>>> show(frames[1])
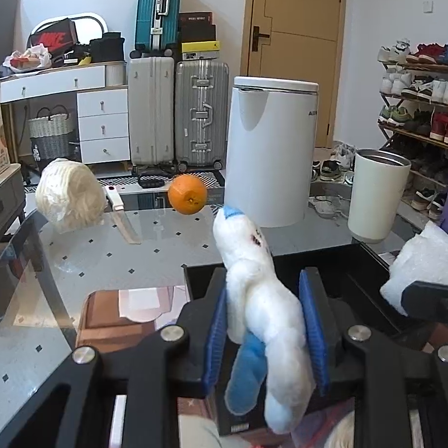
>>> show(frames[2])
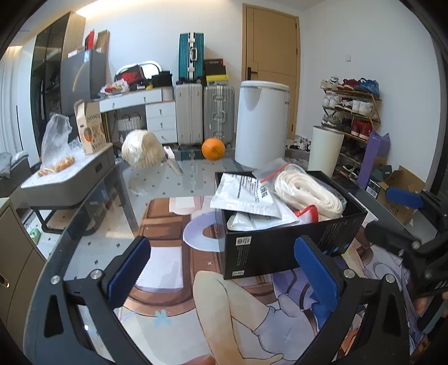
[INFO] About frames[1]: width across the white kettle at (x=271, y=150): 13 centimetres
